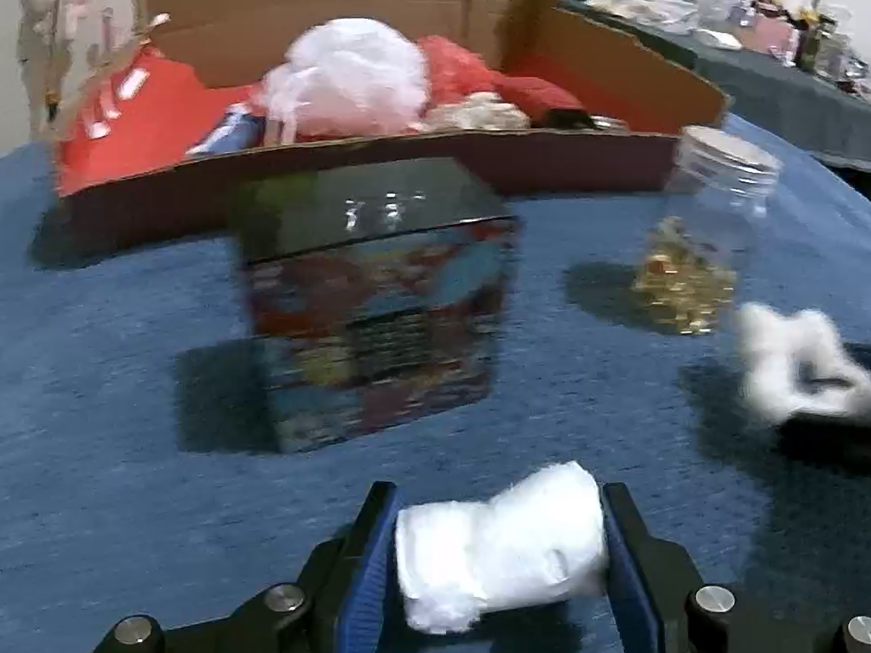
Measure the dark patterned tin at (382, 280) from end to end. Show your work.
Real size ≈ 7.4 cm
Endpoints: (367, 165), (402, 422)
Size in pixels = sqrt((402 - 367)^2 + (422 - 165)^2) = 259 px
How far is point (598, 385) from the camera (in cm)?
17.9
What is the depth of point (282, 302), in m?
0.107
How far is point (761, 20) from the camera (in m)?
1.152
